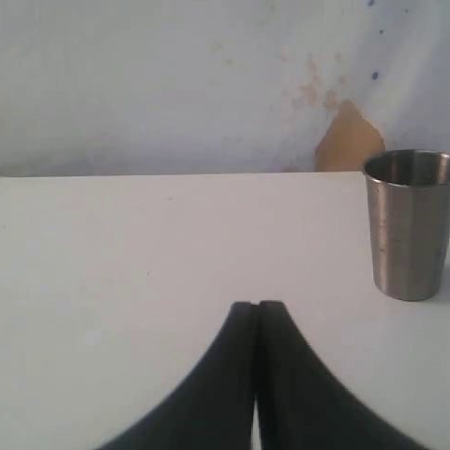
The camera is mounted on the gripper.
* **measured depth of the steel tumbler:** 389 mm
* **side offset the steel tumbler:** right by 135 mm
